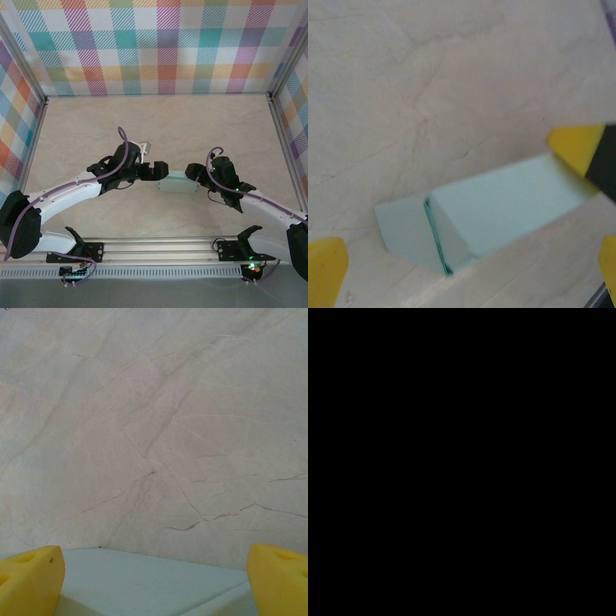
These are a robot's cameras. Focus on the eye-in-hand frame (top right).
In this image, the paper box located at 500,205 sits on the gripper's right.
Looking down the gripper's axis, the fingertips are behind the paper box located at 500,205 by 40 mm.
